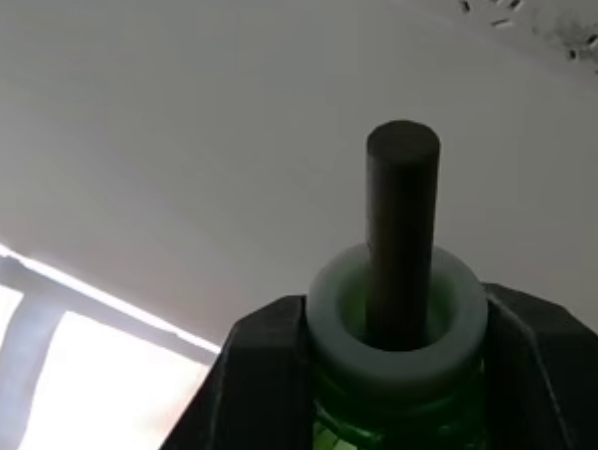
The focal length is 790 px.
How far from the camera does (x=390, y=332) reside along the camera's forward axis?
8.9 cm

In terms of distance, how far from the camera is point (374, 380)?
0.084 m

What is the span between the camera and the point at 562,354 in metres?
0.075

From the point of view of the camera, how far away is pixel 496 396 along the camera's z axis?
8.5cm

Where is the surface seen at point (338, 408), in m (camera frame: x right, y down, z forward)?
(0.004, 0.021, 0.089)

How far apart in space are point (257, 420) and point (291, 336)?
1.5 centimetres

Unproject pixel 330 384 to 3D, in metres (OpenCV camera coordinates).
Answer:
(0.004, 0.018, 0.088)

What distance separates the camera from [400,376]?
0.275 feet

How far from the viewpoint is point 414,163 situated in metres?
0.074

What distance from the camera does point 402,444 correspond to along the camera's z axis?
0.295 feet

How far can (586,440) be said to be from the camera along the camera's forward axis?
0.064 metres

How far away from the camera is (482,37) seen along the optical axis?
0.269m

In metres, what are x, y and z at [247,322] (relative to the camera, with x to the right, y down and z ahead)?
(-0.006, 0.011, 0.088)
